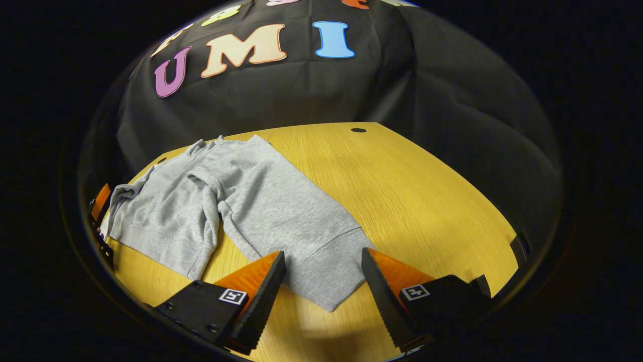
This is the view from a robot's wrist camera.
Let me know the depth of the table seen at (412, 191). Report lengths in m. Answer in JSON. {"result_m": 0.244}
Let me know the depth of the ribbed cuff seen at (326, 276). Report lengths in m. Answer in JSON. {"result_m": 0.131}
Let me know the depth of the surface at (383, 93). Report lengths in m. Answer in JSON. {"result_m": 0.579}
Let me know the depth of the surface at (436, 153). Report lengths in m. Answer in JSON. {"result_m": 0.591}
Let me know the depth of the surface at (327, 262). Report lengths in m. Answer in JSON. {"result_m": 0.142}
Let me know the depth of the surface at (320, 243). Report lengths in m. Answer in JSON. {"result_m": 0.160}
